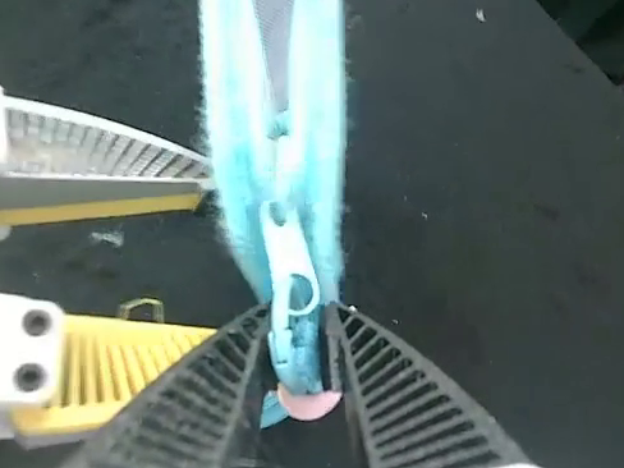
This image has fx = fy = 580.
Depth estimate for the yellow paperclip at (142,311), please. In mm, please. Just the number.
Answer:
290
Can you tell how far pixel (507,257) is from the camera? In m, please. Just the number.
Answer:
0.346
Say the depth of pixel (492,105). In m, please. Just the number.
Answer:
0.381
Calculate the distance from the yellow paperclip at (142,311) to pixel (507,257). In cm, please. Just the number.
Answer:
21.0
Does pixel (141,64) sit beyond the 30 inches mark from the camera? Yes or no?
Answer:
no
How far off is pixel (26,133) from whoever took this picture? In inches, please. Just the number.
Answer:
5.7
